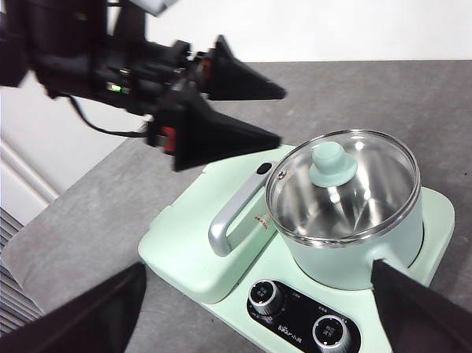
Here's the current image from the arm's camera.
From where the picture was taken, the lid at (343, 189) is about 347 millimeters away.
Measured at the fingertips, my distance to the small steamer at (354, 251) is 221 millimeters.
